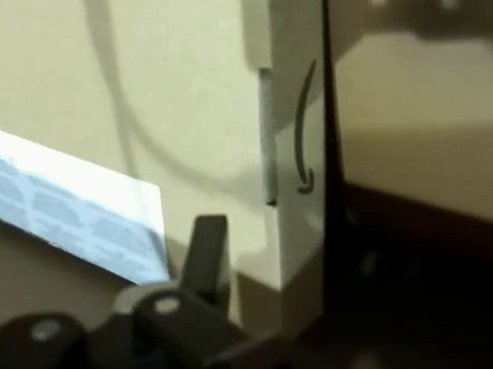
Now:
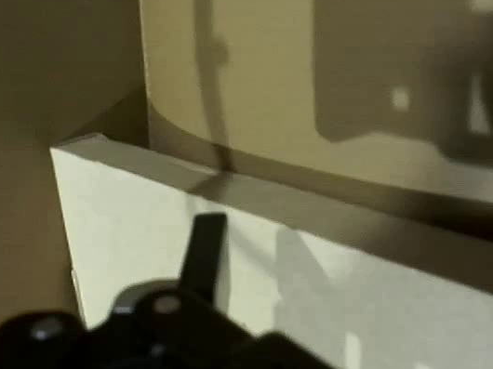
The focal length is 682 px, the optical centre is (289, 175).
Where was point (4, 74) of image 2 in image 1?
out of view
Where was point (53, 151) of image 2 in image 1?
out of view
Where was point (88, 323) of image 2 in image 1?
out of view
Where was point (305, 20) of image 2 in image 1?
out of view
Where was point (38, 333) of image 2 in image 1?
on the gripper
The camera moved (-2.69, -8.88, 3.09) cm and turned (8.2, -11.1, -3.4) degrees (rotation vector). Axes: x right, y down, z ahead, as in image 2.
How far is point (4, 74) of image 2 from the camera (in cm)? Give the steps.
Same point in image 1: out of view, so can't triangulate
Depth by eye ≈ 27.2 cm
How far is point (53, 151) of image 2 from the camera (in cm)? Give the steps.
Same point in image 1: out of view, so can't triangulate
Depth by eye ≈ 29.3 cm
